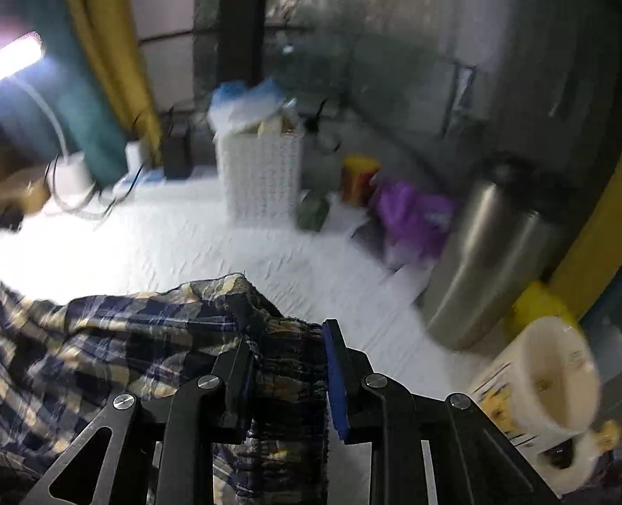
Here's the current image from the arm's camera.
Going by depth from the camera, is the spot at (274, 137) the nearer one relative to the spot at (97, 143)? Answer yes or no.
yes

Where in the image can you see a white woven basket? Write 'none' for anything that's not in the picture.
(262, 175)

